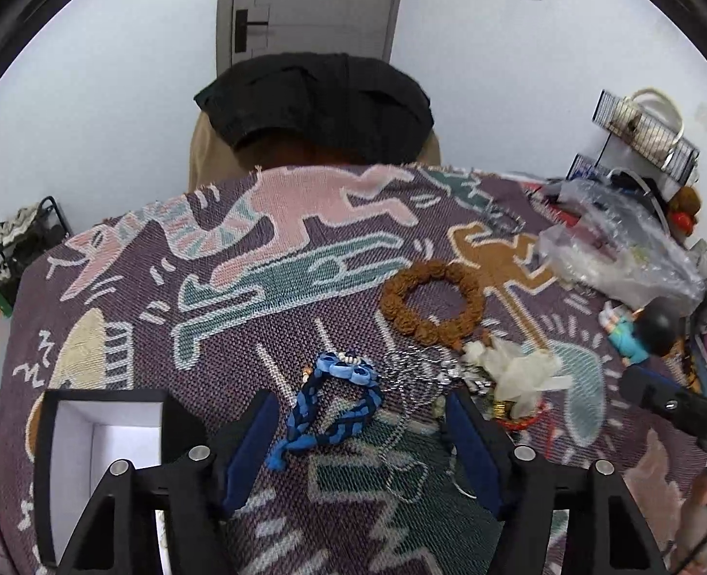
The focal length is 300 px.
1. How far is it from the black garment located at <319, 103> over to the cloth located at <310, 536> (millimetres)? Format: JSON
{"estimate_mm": 620}
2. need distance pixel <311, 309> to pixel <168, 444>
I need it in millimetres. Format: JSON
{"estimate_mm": 152}
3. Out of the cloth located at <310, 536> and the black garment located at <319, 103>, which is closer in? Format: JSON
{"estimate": "cloth"}
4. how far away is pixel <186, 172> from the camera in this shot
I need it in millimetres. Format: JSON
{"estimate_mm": 1327}
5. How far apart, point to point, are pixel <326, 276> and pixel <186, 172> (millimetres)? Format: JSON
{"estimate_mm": 1503}
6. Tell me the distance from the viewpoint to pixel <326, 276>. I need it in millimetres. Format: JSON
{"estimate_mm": 262}
